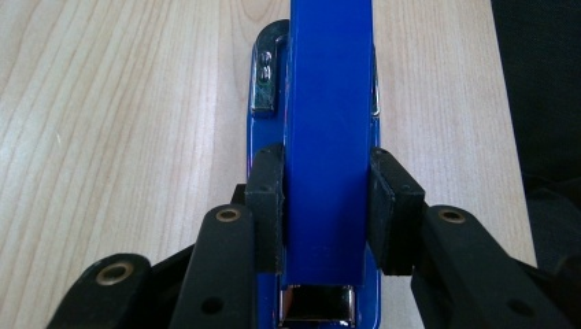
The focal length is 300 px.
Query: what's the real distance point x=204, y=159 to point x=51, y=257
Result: 2.8 inches
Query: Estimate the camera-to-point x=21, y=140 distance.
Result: 5.1 inches
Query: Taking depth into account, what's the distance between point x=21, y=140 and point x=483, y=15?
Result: 9.3 inches
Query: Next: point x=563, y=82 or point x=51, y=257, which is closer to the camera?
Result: Point x=51, y=257
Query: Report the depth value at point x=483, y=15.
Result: 6.2 inches
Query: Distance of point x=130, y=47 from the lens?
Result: 5.8 inches
